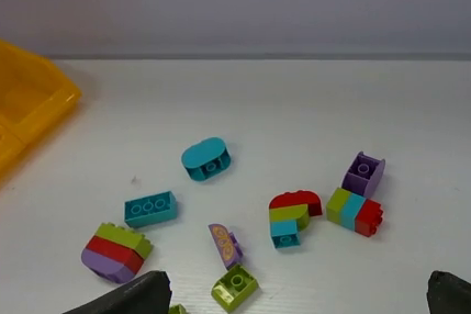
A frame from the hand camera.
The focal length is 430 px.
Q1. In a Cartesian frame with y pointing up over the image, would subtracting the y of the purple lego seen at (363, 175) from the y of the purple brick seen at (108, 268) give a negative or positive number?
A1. Negative.

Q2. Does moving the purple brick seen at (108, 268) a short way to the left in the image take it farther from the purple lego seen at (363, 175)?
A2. Yes.

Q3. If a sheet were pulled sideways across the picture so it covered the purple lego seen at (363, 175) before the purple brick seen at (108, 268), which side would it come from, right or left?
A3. Right.

